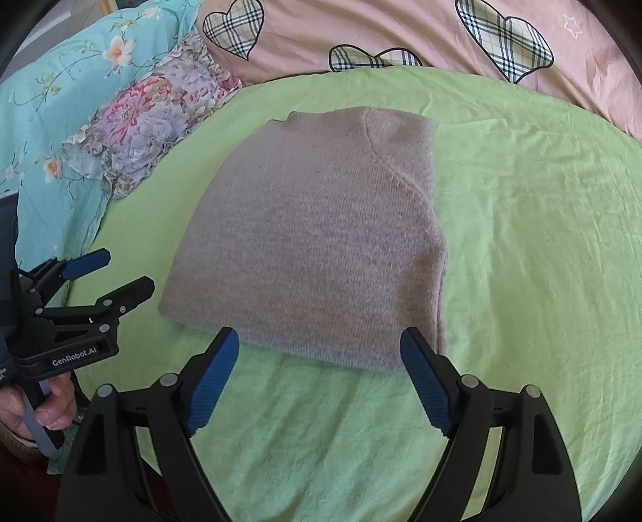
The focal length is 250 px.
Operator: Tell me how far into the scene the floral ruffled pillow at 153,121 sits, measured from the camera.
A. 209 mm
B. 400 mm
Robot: B.
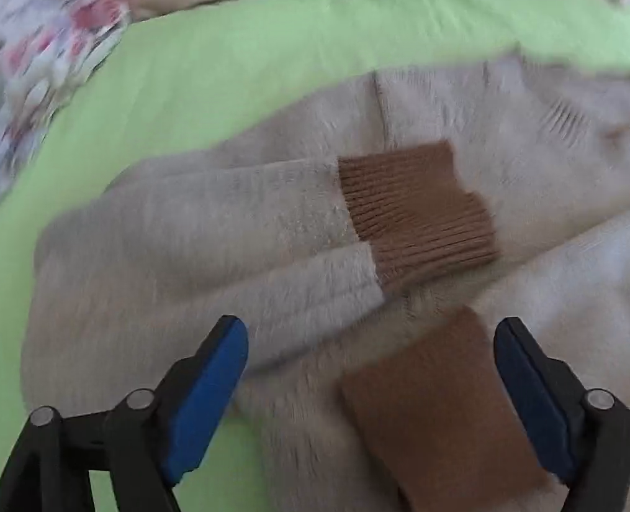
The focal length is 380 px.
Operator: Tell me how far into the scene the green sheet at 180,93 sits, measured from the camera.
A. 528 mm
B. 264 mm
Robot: B.
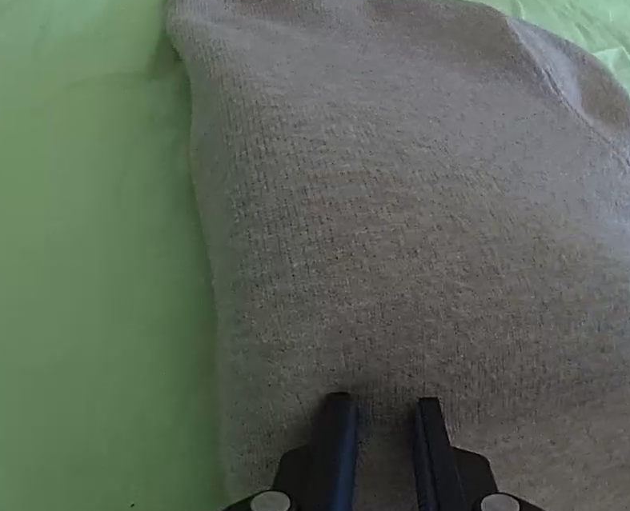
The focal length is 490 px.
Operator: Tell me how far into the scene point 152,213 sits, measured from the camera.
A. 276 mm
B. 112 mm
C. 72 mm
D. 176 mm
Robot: D.
